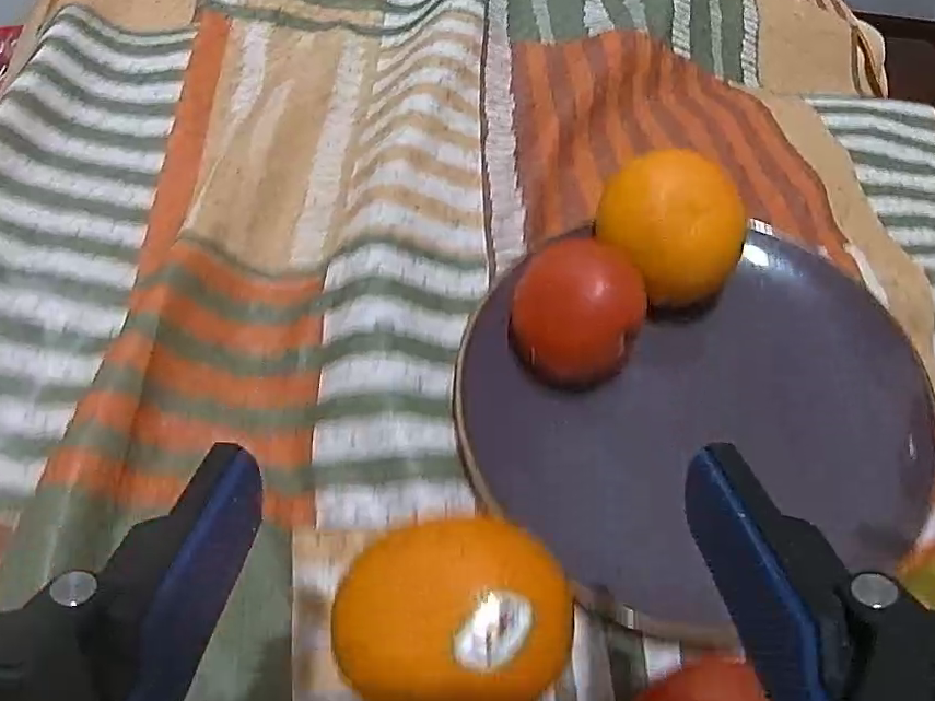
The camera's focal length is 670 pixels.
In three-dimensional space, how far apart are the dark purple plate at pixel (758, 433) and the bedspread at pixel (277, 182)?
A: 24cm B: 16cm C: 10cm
A: 24cm
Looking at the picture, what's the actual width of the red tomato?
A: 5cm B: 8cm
A: 5cm
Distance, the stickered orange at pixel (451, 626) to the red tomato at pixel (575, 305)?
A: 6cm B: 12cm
B: 12cm
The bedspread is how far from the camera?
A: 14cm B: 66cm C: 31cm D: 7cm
C: 31cm
